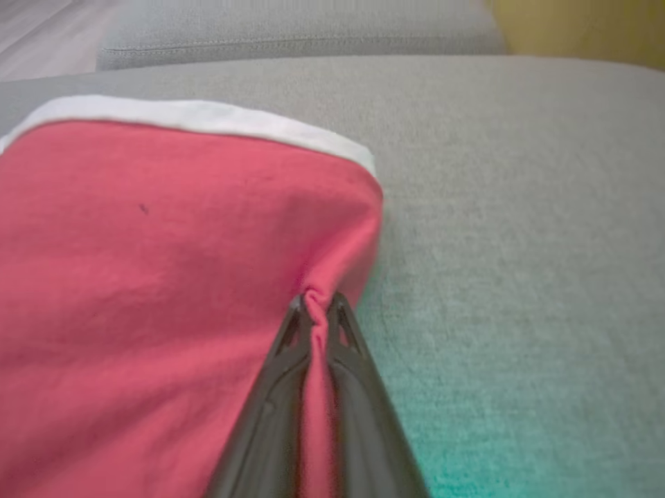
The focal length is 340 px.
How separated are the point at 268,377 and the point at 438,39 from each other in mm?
492

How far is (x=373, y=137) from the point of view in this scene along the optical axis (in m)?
0.190

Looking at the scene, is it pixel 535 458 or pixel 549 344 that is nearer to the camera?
pixel 535 458

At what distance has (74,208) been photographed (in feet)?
0.304

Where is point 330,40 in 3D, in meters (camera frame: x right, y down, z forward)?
(-0.004, -0.252, 0.433)

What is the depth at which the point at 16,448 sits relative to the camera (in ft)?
0.217

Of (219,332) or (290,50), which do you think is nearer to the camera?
(219,332)

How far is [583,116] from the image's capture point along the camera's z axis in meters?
0.221

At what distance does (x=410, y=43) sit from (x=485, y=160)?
33.5 cm

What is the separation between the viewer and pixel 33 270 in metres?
0.082

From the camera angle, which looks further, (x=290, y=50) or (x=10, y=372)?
(x=290, y=50)

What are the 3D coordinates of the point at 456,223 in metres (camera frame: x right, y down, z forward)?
(0.052, -0.011, 0.149)

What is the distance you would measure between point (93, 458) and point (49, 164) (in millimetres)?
86

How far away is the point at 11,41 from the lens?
4.604 feet

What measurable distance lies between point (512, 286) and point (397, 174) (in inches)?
2.86

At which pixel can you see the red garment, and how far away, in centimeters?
[113, 291], 8.3 centimeters

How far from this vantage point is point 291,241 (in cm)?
10.1

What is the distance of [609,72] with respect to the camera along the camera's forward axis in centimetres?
29.2
